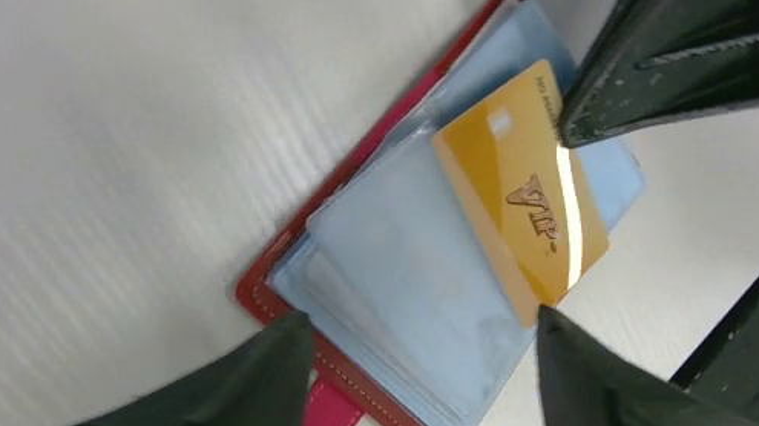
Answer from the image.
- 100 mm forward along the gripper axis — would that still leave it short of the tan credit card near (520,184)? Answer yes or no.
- no
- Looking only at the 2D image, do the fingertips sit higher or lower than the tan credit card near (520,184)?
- The fingertips are lower in the 2D image.
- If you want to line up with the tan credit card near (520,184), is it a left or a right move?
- Looks like right.
